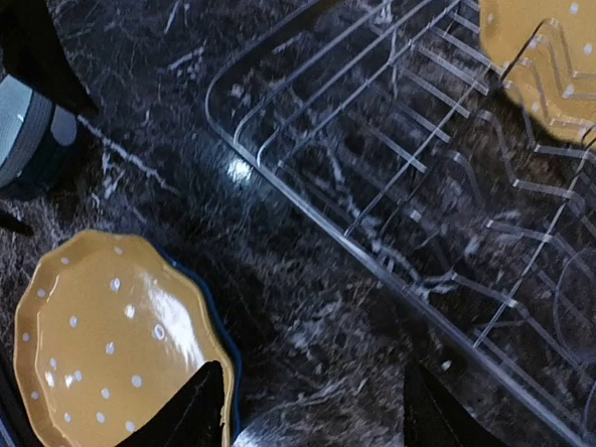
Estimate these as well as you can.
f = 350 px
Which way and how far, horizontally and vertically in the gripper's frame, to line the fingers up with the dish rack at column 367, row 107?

4.3 centimeters right / 4.4 centimeters up.

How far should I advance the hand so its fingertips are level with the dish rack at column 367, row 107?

21.5 centimeters.

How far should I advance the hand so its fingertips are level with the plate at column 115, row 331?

7.9 centimeters.

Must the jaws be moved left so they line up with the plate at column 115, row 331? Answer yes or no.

Yes.

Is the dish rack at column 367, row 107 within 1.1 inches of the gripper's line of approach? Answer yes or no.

No.

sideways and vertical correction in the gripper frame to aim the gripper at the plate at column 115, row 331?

13.4 centimeters left / 7.4 centimeters down.

